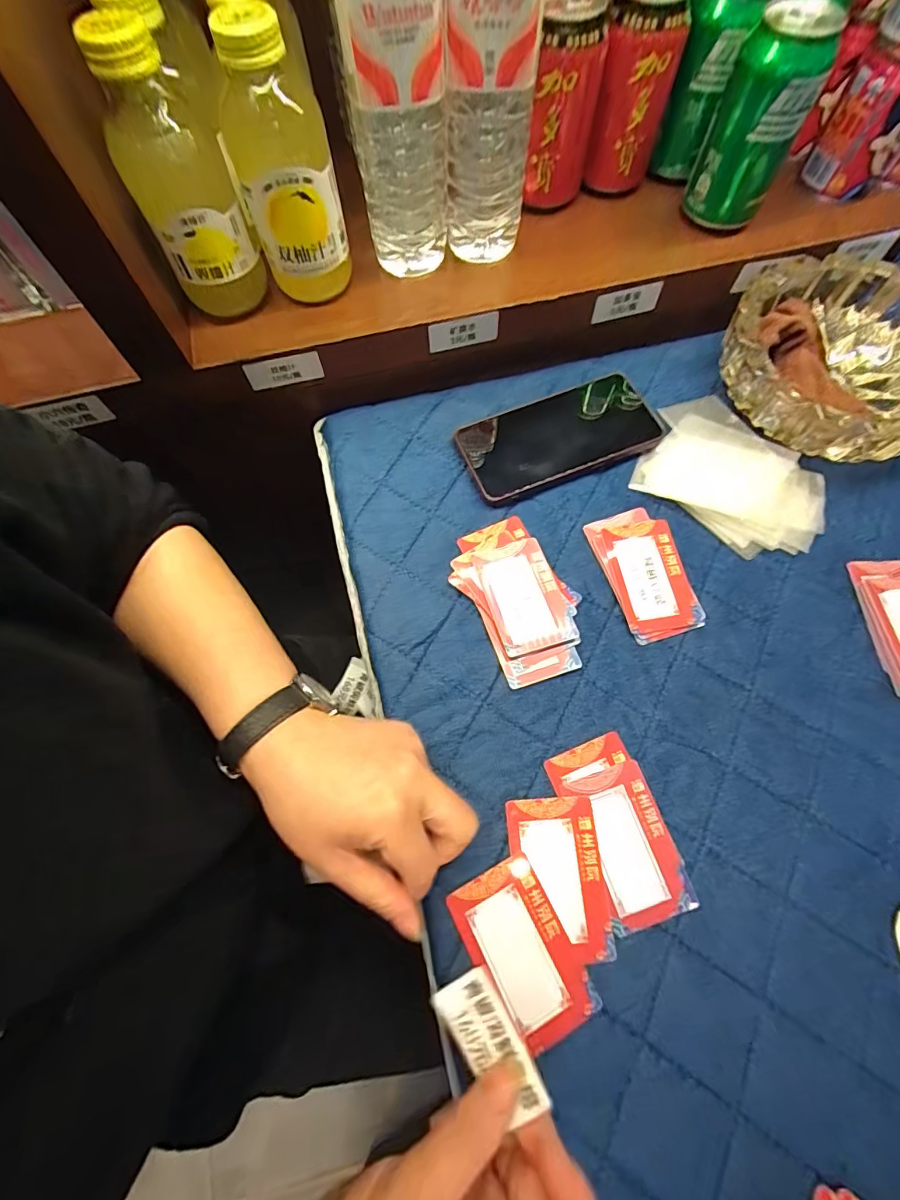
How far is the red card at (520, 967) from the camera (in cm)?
25.7
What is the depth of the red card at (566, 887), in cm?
27.0
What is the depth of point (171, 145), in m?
0.275
